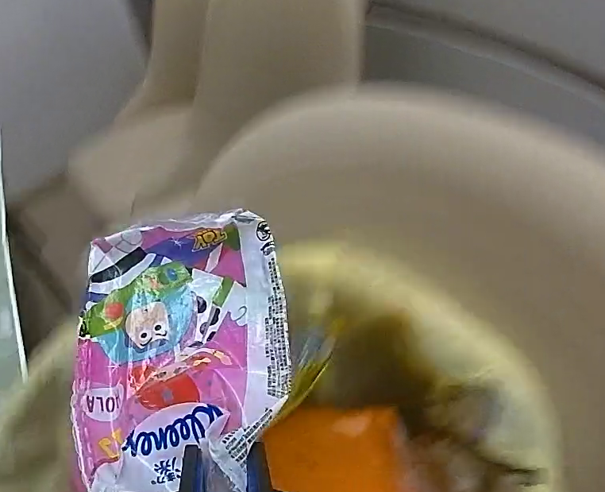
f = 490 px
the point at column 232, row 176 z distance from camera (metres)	0.256
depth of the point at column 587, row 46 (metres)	0.476
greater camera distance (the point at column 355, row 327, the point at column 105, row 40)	point at column 105, row 40
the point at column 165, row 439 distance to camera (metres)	0.112
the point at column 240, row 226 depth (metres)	0.153
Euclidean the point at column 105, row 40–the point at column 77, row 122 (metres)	0.397
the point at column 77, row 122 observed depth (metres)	2.016
